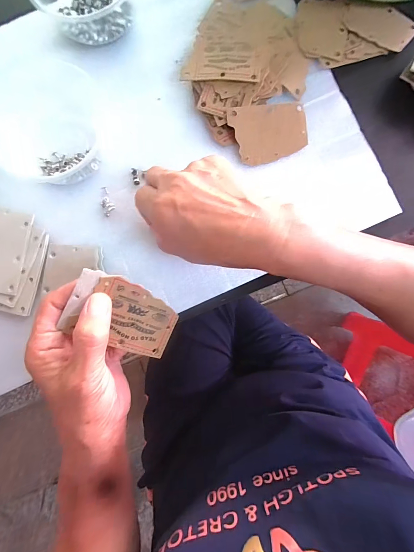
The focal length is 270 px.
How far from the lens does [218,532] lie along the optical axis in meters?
0.205

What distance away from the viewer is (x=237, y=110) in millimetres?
267

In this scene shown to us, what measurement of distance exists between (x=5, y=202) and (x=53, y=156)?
0.223 ft

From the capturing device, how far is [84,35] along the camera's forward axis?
287mm

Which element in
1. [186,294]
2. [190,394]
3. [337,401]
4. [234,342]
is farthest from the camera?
[234,342]

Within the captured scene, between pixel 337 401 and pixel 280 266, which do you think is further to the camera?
pixel 337 401

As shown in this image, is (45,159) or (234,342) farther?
(234,342)

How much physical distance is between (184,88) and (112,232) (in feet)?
0.561

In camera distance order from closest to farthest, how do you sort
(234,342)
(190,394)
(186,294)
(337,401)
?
(186,294) → (337,401) → (190,394) → (234,342)

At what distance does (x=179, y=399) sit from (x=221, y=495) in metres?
0.165

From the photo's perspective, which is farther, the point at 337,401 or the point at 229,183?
the point at 337,401

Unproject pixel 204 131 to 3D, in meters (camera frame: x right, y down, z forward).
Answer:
(-0.002, -0.151, 0.282)

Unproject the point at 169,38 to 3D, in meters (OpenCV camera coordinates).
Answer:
(-0.041, -0.257, 0.291)

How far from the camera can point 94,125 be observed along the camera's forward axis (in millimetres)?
286

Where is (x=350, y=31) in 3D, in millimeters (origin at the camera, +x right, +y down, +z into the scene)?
(151, -258, 285)

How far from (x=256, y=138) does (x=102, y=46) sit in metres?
0.196

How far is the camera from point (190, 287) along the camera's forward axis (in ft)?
0.881

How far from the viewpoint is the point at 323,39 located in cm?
28.0

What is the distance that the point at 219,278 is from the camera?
27.1 cm

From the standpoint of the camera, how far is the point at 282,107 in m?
0.270

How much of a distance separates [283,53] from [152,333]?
306 mm

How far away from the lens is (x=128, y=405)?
0.238 metres
